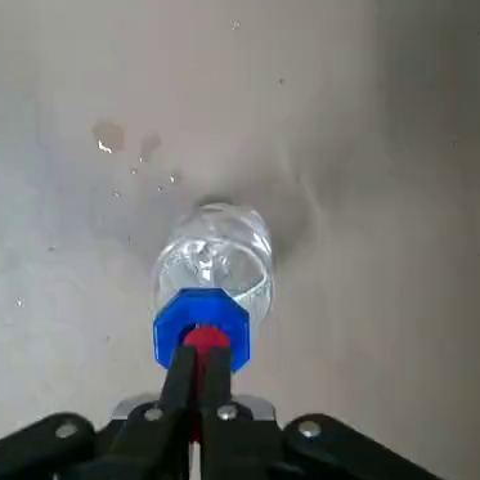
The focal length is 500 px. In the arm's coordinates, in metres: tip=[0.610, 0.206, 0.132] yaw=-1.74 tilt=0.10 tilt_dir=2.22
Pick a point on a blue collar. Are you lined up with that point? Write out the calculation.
Blue collar: at (198, 319)
Where the gripper would land: (232, 251)
Error right in the image: about -0.004 m
Error up in the image: about 0.008 m (measured in the arm's xy plane; from this camera angle, the point appears below the landing spot)
Image right, in the arm's axes = (cos(yaw), sin(yaw)) = (cos(-1.74), sin(-1.74)) = (-0.168, -0.986)
Image up, in the arm's axes = (-sin(yaw), cos(yaw)) = (0.986, -0.168)
Move = error right * image right + error up * image up = -0.004 * (-0.168, -0.986) + 0.008 * (0.986, -0.168) = (0.009, 0.003) m
New position = tip + move = (0.610, 0.206) + (0.009, 0.003) = (0.619, 0.209) m
Length of the move = sqrt(0.009^2 + 0.003^2) = 0.009 m
Lined up (within 0.02 m)? 0.009 < 0.02, so yes
